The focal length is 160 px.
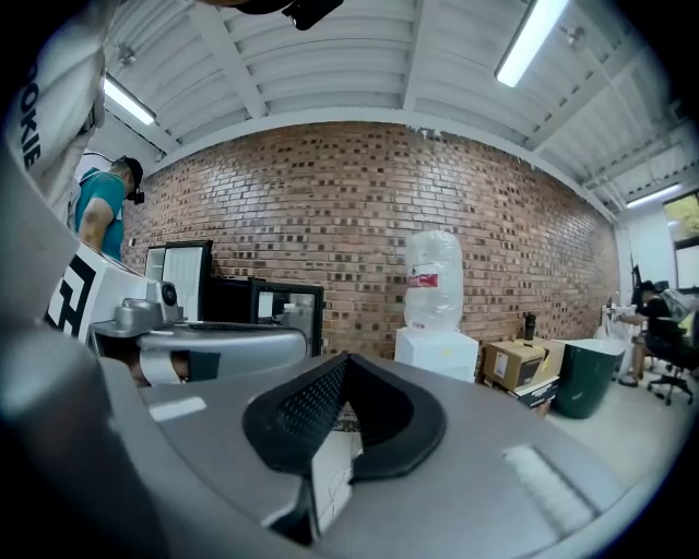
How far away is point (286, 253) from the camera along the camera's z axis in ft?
3.331

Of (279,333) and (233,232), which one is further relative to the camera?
(233,232)

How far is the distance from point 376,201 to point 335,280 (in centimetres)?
57.6

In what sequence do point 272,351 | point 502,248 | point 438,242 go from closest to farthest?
point 272,351, point 438,242, point 502,248

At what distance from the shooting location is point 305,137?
1097 mm

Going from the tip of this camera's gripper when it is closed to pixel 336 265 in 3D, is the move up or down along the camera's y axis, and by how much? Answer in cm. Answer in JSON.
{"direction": "up", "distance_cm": 11.2}

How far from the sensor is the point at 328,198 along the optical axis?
103.6 centimetres

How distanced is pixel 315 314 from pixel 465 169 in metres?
1.535

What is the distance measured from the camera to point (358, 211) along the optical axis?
3.350 ft

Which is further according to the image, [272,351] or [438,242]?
[438,242]

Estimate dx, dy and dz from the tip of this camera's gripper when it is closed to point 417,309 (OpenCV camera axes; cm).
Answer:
(28.6, 8.9, 54.3)

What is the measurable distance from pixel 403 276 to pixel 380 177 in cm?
70.1

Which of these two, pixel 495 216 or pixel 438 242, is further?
pixel 495 216

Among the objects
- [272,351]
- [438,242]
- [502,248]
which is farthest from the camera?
[502,248]

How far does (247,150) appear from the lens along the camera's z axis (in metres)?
1.116

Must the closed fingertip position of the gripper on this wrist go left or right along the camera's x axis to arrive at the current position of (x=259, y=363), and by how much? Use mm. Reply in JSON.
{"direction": "left", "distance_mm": 47}

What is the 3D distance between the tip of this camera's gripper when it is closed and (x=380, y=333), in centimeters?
91.9

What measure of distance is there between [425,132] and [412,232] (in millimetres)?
965

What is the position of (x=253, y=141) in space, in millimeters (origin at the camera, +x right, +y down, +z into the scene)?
(-879, -1222, 1124)

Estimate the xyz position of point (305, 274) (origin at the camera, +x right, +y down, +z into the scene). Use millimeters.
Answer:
(-281, -6, 1000)

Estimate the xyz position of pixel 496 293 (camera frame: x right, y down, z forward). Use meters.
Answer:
(1.033, 0.126, 0.943)

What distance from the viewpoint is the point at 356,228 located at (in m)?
1.012

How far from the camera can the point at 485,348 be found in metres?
0.907

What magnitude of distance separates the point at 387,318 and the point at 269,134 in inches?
70.89

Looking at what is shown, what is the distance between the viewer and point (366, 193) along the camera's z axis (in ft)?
3.379

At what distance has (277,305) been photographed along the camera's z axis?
69.3cm

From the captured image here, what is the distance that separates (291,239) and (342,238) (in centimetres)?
33.5
